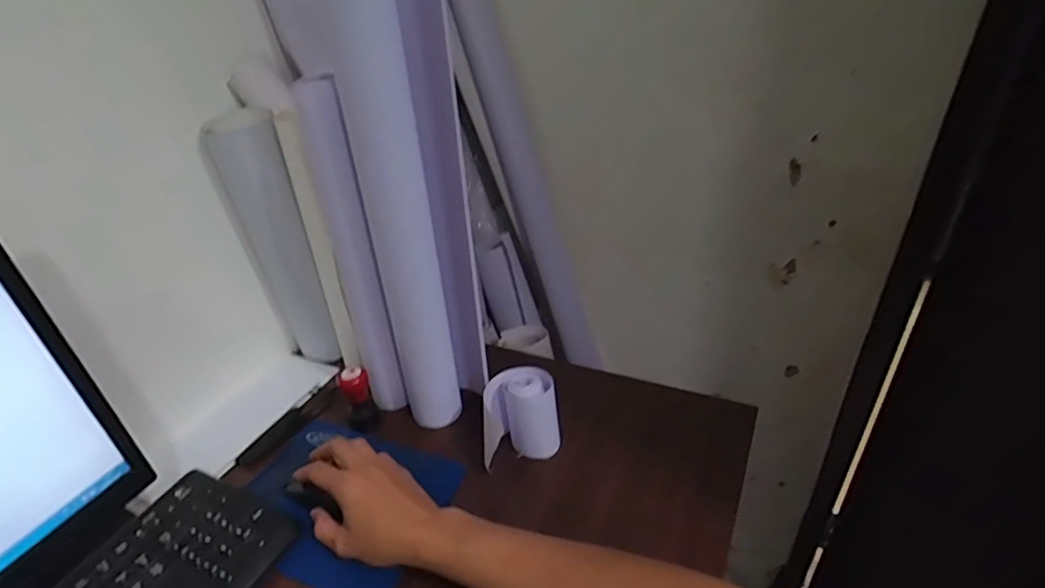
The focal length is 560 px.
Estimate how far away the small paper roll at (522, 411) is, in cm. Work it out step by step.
Opposite edges: (525, 365), (525, 458)
True span: about 9.7 cm
Apparent span = 458 - 365 = 93 px
Distance = focal length * true span / apparent span = 560 * 9.7 / 93 = 58.4 cm
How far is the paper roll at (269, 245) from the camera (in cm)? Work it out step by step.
Opposite edges: (235, 107), (309, 359)
True span: about 31.8 cm
Apparent span = sqrt((309 - 235)^2 + (359 - 107)^2) = 263 px
Distance = focal length * true span / apparent span = 560 * 31.8 / 263 = 67.7 cm
